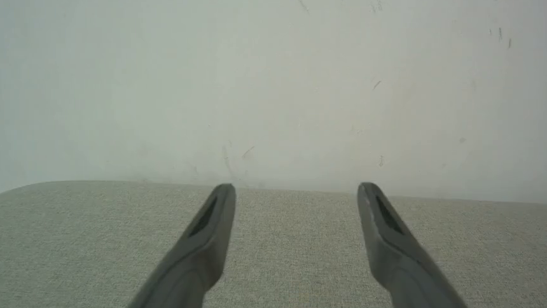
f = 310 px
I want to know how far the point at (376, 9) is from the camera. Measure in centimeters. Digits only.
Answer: 41.1
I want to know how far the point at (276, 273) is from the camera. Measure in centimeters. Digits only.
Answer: 26.5
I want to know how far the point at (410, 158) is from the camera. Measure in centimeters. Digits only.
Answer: 50.8
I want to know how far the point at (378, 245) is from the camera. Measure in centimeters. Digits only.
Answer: 7.5
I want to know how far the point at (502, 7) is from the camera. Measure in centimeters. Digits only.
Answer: 38.6
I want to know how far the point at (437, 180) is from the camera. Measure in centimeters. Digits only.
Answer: 52.0
